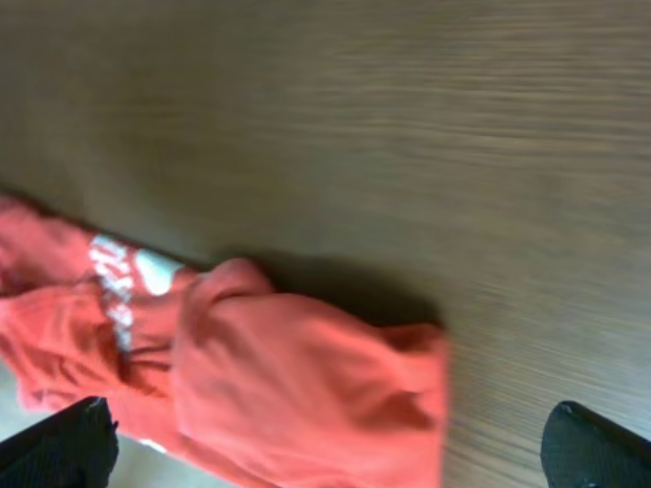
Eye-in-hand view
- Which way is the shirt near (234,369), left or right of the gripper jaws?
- left
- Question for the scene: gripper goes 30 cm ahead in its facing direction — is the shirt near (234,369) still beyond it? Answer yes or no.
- no
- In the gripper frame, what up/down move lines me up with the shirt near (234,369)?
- 12.9 cm down
